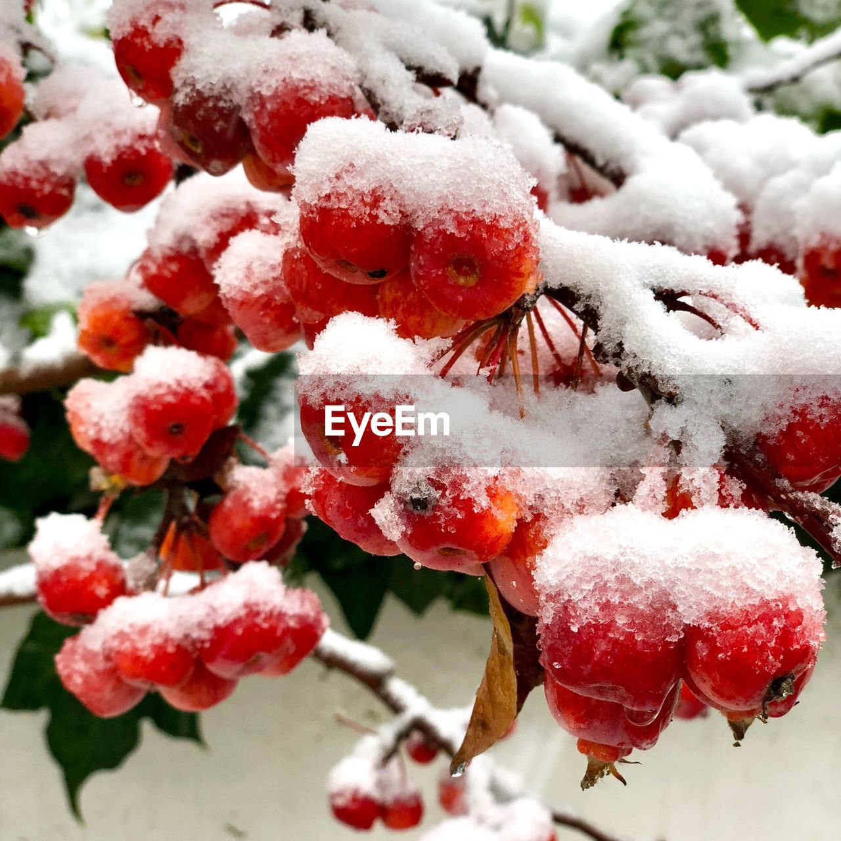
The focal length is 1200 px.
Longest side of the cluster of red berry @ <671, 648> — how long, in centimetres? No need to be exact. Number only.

5

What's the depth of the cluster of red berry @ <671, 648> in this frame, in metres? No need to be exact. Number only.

0.20

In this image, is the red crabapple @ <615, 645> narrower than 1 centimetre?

no

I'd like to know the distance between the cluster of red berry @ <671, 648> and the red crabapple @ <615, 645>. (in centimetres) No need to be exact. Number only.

1

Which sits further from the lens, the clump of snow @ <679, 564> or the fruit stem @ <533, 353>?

fruit stem

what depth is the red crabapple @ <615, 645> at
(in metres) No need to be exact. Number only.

0.20

